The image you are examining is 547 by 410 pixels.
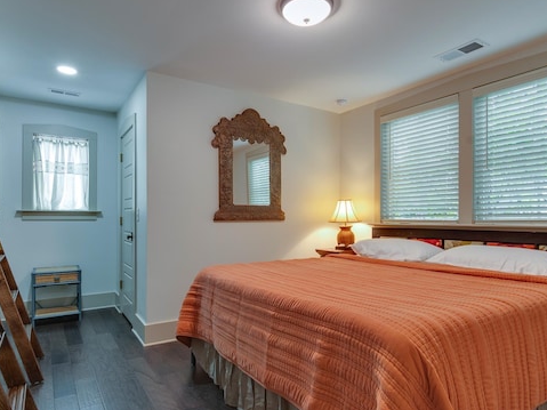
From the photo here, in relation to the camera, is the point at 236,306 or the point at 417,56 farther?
the point at 417,56

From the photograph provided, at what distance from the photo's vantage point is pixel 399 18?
2.41 metres

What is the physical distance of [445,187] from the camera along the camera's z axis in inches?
134

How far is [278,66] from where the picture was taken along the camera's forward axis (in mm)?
3161

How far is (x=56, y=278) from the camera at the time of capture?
146 inches

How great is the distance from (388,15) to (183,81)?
193 centimetres

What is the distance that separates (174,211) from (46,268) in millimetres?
1791

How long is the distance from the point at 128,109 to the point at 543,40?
3.80 metres

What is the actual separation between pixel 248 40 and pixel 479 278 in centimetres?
227

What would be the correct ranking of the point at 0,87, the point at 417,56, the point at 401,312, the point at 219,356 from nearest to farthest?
the point at 401,312
the point at 219,356
the point at 417,56
the point at 0,87

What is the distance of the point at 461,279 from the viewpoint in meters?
2.09

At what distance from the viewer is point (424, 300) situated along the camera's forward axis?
1.53 m

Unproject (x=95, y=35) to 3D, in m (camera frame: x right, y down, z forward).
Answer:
(-1.30, -1.23, 2.60)

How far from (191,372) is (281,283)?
45.6 inches

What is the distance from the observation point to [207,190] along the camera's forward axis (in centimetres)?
352

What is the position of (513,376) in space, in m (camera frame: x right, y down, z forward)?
(0.93, 0.67, 1.37)

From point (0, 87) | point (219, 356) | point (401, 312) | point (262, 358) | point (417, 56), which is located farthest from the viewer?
point (0, 87)

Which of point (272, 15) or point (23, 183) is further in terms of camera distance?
point (23, 183)

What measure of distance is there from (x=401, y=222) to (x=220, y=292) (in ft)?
7.78

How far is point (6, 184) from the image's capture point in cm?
381

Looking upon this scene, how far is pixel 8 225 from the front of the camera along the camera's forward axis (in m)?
3.82

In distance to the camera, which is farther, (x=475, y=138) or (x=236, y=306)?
(x=475, y=138)

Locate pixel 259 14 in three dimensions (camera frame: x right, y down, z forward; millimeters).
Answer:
(-91, -1246, 2338)
